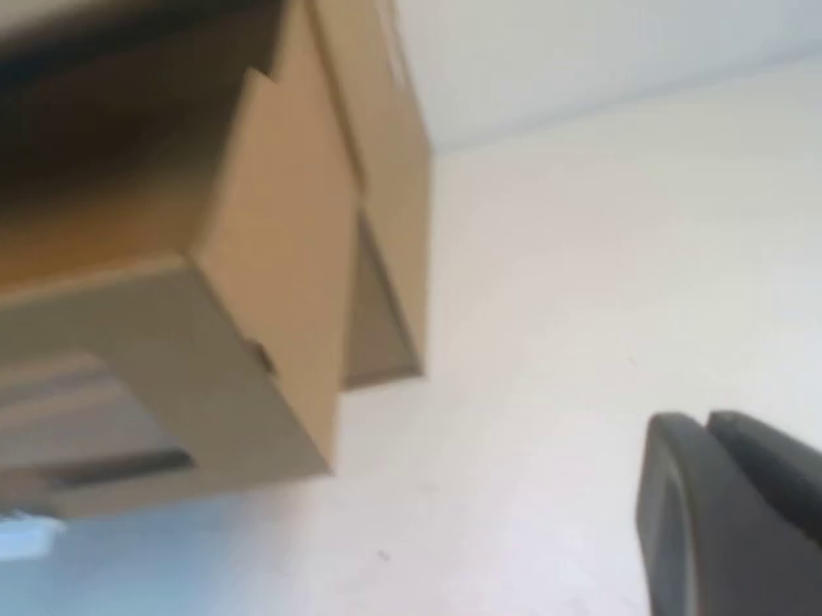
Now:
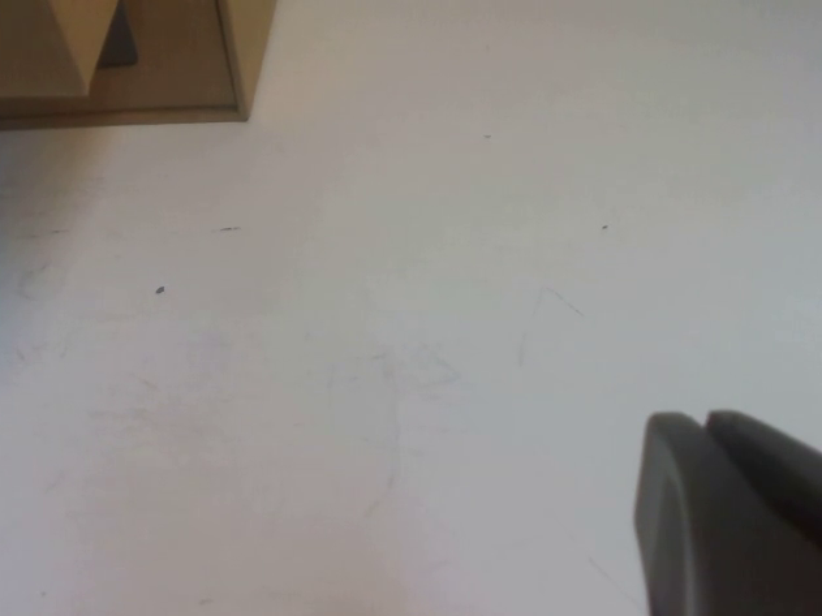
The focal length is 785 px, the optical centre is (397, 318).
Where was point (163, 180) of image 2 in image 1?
[369, 445]
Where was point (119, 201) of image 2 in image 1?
[339, 471]
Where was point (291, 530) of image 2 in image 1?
out of view
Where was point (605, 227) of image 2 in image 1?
hidden
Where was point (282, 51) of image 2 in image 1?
[440, 298]
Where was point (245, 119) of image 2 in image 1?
[423, 374]
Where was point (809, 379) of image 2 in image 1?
out of view
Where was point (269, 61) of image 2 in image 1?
[431, 311]
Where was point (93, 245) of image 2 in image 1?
[327, 518]
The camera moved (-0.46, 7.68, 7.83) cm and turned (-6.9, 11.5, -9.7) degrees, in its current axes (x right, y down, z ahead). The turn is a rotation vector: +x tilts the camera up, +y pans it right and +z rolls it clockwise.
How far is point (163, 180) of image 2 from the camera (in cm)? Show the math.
Same point in image 1: (369, 445)
Lens distortion: small
Corrected for the turn = (369, 445) rotated by (6.9, -11.5, 9.7) degrees = (196, 332)
Parallax in y = 332 - 180 = 152 px
Pixels from centre = 332 - 318 = 14 px
Depth = (focal length × move down - pixels from centre × move ahead) / parallax = (785 × 7.68 - 14 × 7.83) / 152 = (6028.8 - 109.62) / 152 = 5919.18 / 152 = 38.9 cm
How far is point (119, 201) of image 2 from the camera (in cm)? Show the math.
Same point in image 1: (339, 471)
Lens distortion: small
Corrected for the turn = (339, 471) rotated by (6.9, -11.5, 9.7) degrees = (161, 353)
Parallax in y = 353 - 201 = 152 px
Pixels from centre = 353 - 318 = 35 px
Depth = (focal length × move down - pixels from centre × move ahead) / parallax = (785 × 7.68 - 35 × 7.83) / 152 = (6028.8 - 274.05) / 152 = 5754.75 / 152 = 37.9 cm
